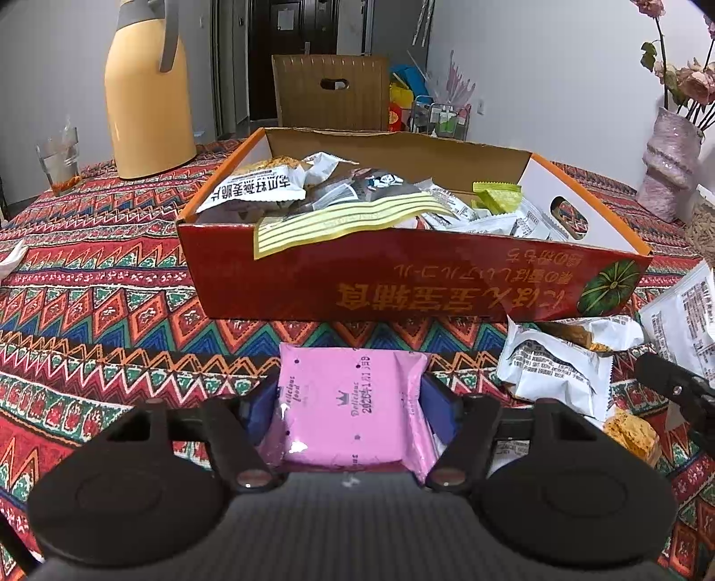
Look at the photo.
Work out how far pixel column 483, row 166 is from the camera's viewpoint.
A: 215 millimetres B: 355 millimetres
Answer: B
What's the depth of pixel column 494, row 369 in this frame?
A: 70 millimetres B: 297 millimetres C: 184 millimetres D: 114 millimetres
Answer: C
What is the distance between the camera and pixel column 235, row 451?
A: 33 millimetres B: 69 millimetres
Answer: B
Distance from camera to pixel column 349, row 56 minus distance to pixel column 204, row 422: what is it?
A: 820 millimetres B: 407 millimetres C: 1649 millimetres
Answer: A
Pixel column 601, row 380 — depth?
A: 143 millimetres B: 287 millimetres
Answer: A
